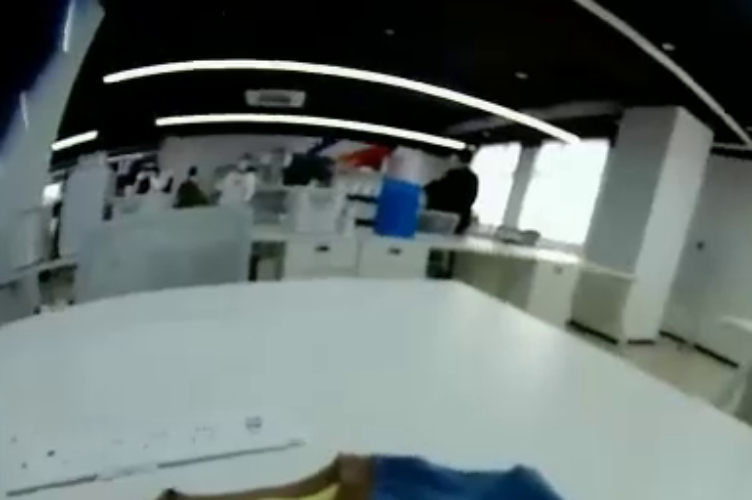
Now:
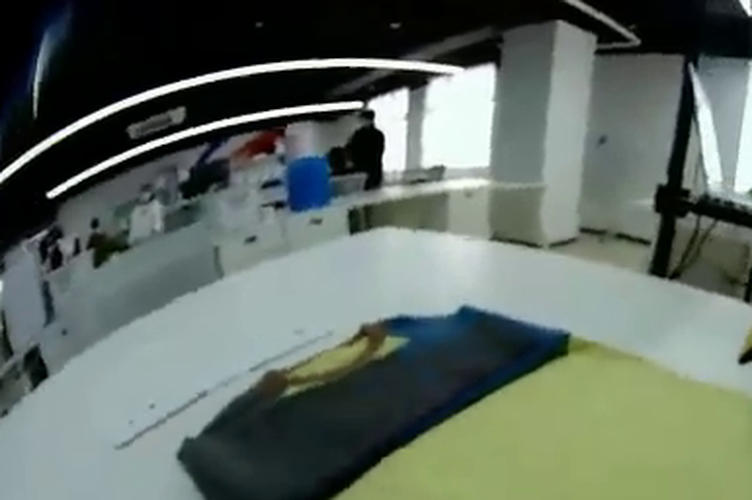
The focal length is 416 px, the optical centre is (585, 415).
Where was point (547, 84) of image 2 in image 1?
[658, 173]
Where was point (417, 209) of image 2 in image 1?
[500, 270]
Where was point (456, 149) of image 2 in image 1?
[555, 219]
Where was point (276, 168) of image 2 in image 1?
[377, 186]
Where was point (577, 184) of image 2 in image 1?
[667, 284]
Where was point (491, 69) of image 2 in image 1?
[605, 145]
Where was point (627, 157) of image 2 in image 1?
[722, 266]
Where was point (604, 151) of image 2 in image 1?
[701, 255]
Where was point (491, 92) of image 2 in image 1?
[601, 169]
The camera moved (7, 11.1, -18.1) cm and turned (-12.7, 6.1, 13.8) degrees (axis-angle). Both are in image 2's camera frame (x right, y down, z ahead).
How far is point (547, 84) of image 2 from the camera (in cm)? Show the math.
Match in image 1: (658, 173)
Lens distortion: too large to triangulate
Depth ~ 317.7 cm
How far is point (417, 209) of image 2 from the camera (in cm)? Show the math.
Match in image 1: (500, 270)
Lens distortion: too large to triangulate
Depth ~ 263.4 cm
